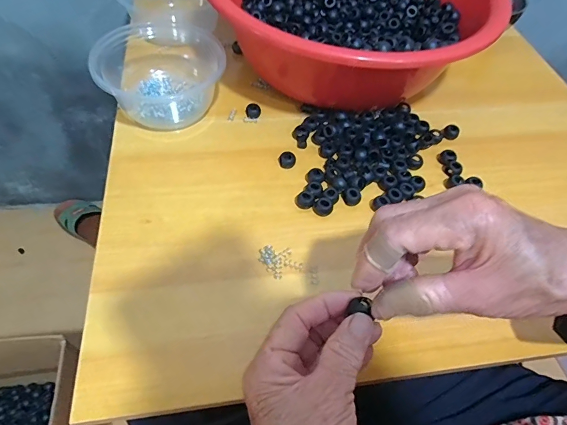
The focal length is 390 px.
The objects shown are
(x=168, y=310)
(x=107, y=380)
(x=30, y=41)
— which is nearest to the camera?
(x=107, y=380)

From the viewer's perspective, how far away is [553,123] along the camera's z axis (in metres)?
0.479

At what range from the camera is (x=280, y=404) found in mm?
205

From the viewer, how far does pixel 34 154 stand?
80.1 cm

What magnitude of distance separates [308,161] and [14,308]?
713 mm

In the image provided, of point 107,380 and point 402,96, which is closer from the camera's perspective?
point 107,380

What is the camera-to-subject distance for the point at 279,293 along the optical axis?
325 mm

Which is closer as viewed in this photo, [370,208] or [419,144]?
[370,208]

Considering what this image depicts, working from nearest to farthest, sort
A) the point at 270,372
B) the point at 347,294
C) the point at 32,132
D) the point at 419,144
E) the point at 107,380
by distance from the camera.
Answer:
1. the point at 270,372
2. the point at 347,294
3. the point at 107,380
4. the point at 419,144
5. the point at 32,132

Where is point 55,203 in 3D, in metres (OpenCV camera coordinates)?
(-0.546, -0.021, 0.928)

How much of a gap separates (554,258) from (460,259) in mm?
44

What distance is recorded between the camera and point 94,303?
30.9 centimetres

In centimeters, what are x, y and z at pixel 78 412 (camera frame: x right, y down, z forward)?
(-14.0, 13.7, 26.4)

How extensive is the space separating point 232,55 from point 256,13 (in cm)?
6.1

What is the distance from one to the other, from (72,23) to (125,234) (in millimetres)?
463

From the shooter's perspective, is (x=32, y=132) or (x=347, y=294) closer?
(x=347, y=294)

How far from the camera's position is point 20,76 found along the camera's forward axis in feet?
2.179

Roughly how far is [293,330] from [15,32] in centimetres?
66.4

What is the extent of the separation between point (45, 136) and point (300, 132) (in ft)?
1.969

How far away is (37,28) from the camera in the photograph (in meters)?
0.609

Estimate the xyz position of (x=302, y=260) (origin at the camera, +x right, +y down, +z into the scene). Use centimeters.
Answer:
(1.7, 4.3, 34.6)

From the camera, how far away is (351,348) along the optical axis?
0.744ft

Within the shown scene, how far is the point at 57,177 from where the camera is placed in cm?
87.2
